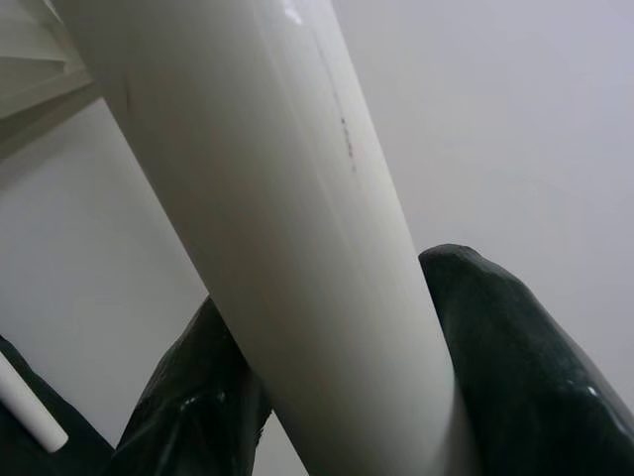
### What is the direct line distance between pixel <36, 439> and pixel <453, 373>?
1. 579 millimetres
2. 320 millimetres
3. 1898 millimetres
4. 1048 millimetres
1

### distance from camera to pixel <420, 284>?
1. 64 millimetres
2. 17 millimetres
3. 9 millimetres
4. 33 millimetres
1

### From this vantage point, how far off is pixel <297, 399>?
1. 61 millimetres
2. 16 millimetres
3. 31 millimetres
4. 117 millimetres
1

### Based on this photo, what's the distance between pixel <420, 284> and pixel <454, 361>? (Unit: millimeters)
16 millimetres

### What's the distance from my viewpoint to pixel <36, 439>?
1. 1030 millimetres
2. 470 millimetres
2

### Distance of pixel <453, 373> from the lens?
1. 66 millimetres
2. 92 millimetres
1

